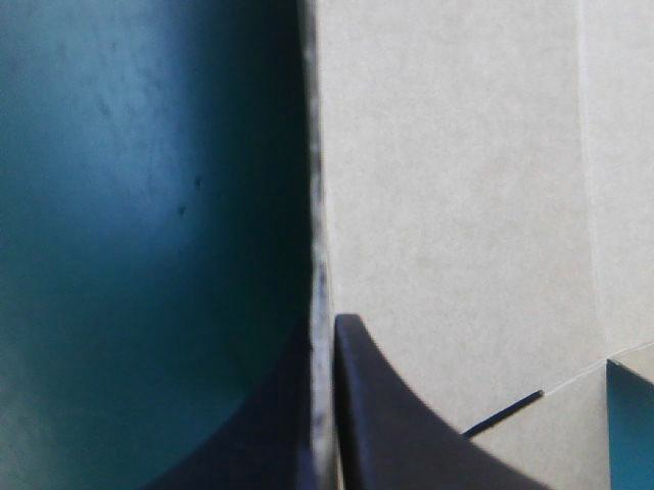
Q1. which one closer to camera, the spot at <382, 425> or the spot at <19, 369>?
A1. spot at <382, 425>

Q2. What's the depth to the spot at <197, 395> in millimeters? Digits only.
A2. 213

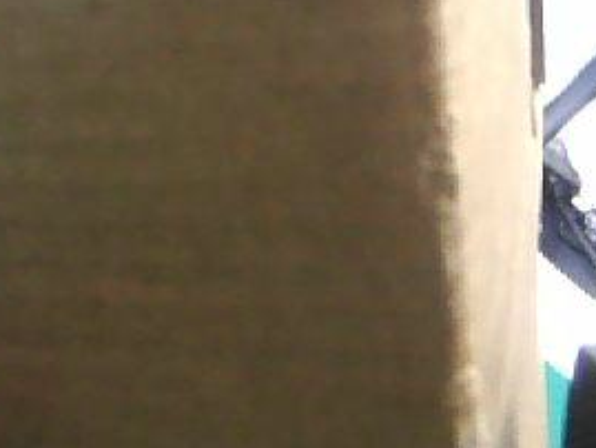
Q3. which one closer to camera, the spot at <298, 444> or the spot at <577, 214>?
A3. spot at <298, 444>

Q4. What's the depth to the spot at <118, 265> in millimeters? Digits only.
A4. 103

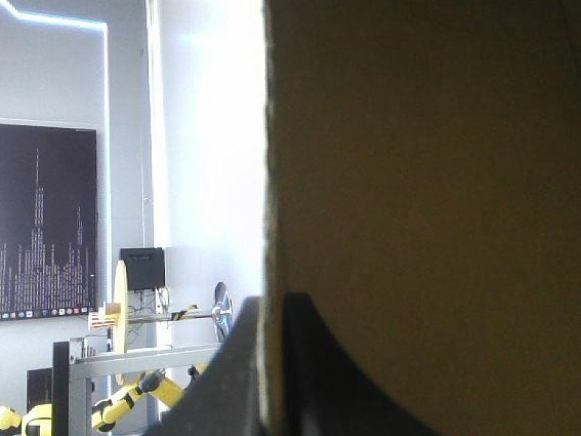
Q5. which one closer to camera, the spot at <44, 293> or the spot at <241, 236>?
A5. spot at <241, 236>

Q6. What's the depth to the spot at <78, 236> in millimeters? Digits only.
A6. 5069

